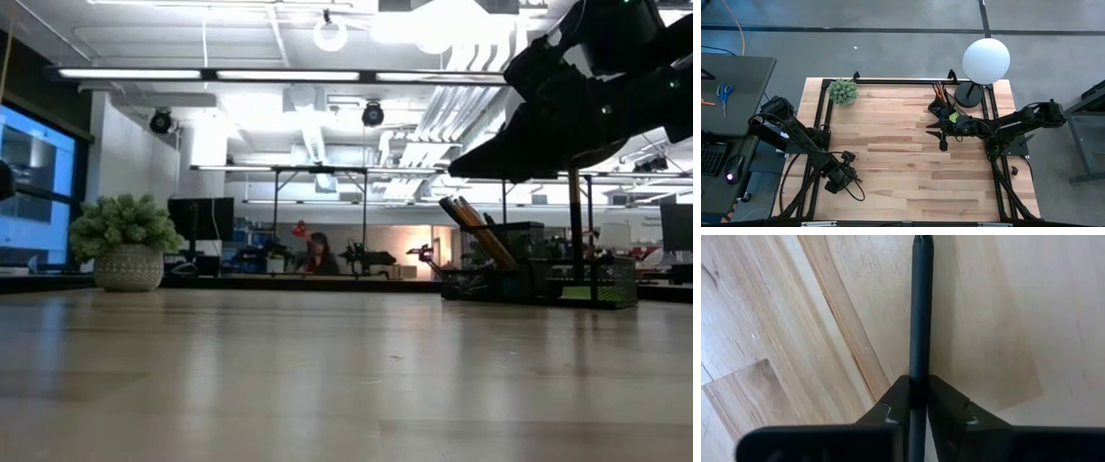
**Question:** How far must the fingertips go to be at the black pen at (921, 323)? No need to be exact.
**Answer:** The black pen at (921, 323) is 36 mm away.

